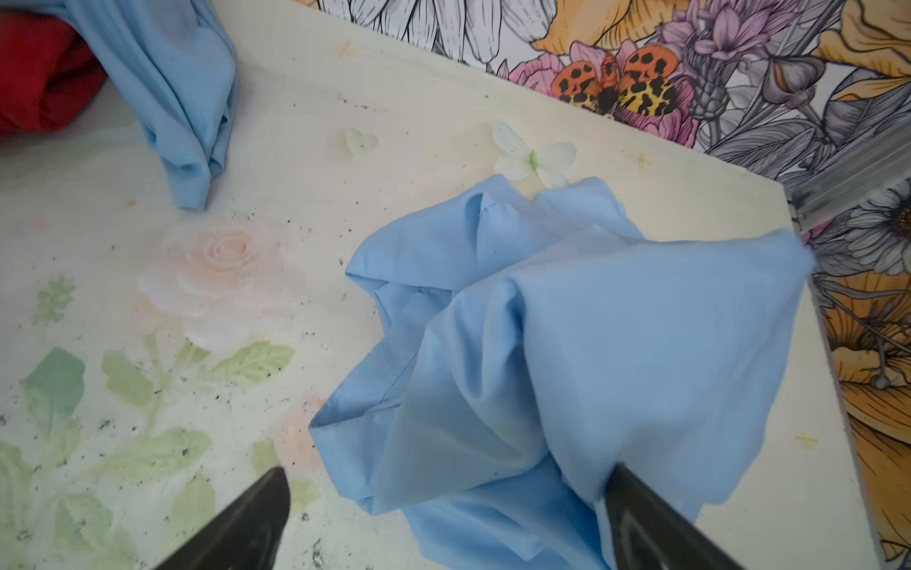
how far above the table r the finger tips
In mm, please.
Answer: 142 millimeters
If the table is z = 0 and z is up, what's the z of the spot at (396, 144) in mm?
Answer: 0 millimeters
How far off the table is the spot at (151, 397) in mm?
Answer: 0 millimeters
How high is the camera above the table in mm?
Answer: 247 millimeters
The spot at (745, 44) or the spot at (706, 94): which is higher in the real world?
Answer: the spot at (745, 44)
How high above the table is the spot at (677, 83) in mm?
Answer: 45 millimeters
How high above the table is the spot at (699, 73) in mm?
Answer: 61 millimeters
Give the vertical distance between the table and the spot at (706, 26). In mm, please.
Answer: 98 millimeters
